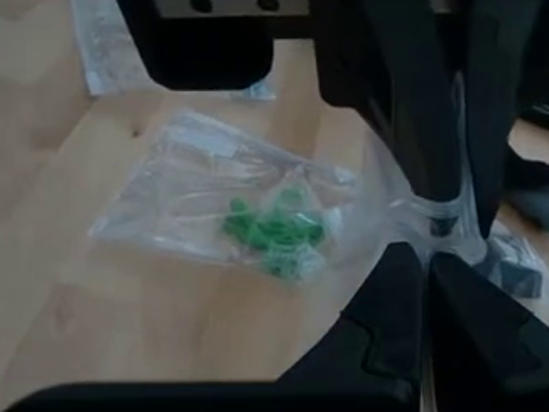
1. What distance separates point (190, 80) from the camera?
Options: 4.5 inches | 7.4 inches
7.4 inches
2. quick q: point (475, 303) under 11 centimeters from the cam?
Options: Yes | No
Yes
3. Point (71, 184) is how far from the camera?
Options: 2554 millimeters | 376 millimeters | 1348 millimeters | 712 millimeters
376 millimeters
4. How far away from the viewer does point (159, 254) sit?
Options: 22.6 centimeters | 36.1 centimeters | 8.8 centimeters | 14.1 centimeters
36.1 centimeters
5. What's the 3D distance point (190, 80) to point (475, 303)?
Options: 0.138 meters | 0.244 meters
0.138 meters
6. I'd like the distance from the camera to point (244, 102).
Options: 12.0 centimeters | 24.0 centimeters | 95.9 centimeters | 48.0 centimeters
48.0 centimeters
